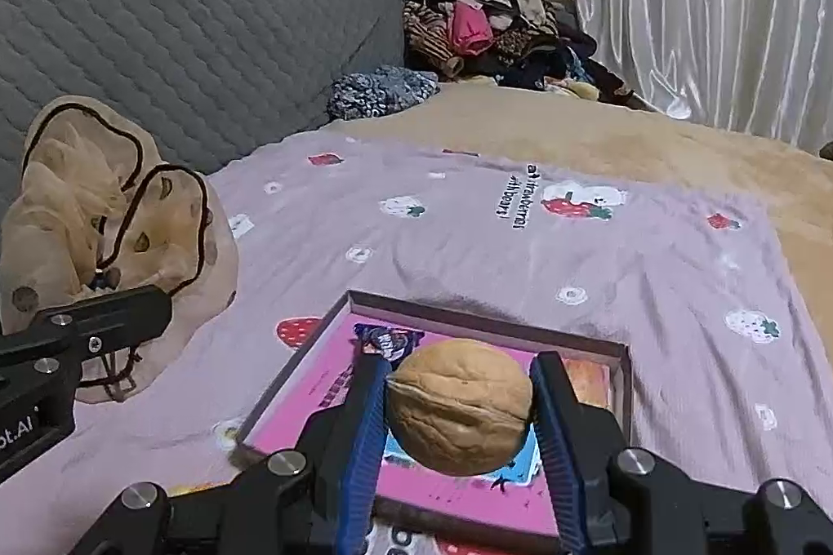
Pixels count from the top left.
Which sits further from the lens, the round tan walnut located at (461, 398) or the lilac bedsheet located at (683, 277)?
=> the lilac bedsheet
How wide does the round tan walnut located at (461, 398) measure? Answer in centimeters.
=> 3.1 cm
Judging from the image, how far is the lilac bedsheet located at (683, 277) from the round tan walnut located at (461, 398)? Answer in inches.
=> 23.6 in
